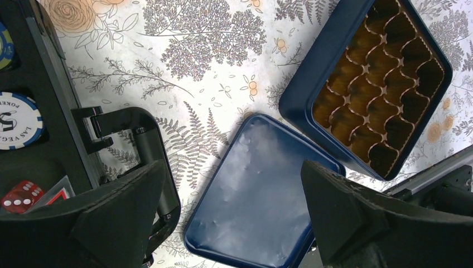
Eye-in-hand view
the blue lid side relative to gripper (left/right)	right
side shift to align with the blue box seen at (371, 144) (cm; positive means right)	18.4
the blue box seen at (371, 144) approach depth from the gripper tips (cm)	11.7
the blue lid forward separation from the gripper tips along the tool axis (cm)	2.7
